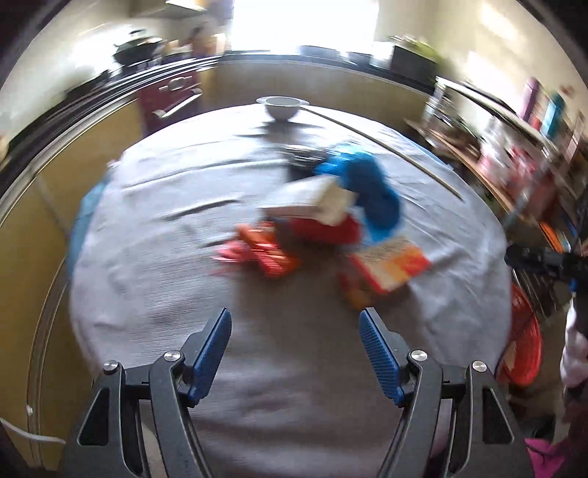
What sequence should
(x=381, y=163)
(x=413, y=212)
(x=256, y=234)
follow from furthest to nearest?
1. (x=381, y=163)
2. (x=413, y=212)
3. (x=256, y=234)

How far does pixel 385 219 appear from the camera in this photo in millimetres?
223

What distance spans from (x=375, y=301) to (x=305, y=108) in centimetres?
65.9

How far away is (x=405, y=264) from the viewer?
0.646 feet

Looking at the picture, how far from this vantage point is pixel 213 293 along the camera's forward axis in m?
0.210

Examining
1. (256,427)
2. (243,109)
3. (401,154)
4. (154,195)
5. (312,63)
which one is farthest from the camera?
(312,63)

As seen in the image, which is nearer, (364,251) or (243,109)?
(364,251)

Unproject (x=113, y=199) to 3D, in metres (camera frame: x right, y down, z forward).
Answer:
(-0.302, -0.090, 0.281)

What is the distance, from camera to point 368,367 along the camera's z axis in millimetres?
178

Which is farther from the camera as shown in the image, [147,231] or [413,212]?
[413,212]

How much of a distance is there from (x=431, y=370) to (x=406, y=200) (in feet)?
1.147

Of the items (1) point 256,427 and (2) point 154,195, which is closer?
(1) point 256,427

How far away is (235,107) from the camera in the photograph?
59.5 cm

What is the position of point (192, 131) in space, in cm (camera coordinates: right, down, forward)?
(-25.1, -30.1, 46.0)

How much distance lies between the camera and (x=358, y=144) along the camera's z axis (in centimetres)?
47.5

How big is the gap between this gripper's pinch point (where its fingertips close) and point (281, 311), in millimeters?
80

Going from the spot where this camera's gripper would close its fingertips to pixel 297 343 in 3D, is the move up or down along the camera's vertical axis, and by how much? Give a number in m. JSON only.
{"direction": "down", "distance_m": 0.046}

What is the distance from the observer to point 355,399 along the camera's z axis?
0.158 metres

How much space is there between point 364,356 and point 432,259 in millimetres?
175

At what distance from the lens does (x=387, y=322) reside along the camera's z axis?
0.208m

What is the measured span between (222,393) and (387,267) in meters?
0.180

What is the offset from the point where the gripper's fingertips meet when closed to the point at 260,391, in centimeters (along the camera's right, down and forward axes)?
(-2.7, 7.8, 2.7)

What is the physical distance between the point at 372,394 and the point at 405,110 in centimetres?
178.5

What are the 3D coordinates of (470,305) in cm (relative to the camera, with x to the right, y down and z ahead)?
(23.6, 6.9, 22.6)

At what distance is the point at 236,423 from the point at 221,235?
0.200m

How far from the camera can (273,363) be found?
17.5 cm

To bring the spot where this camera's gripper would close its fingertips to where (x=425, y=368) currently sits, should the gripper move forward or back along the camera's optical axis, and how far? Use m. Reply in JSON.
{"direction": "back", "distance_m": 0.068}
